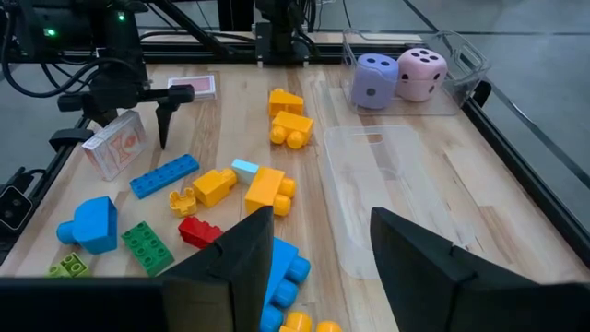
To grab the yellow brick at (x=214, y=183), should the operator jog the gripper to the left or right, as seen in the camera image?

left

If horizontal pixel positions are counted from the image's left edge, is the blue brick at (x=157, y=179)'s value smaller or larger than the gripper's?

smaller

